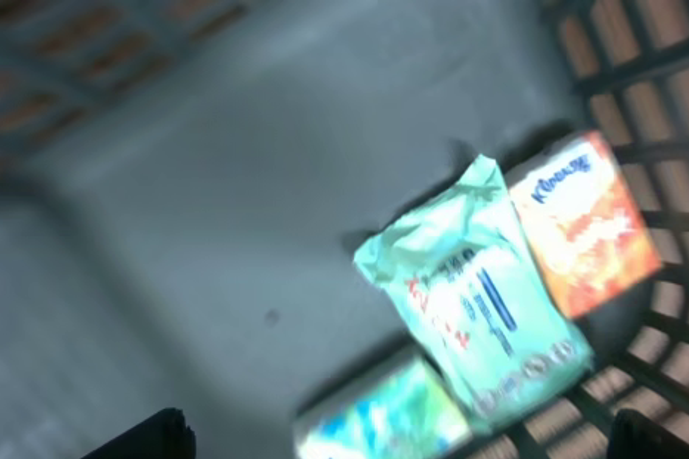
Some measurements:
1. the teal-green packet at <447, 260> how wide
65 mm
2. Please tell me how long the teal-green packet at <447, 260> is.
118 mm
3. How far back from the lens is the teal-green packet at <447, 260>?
225 mm
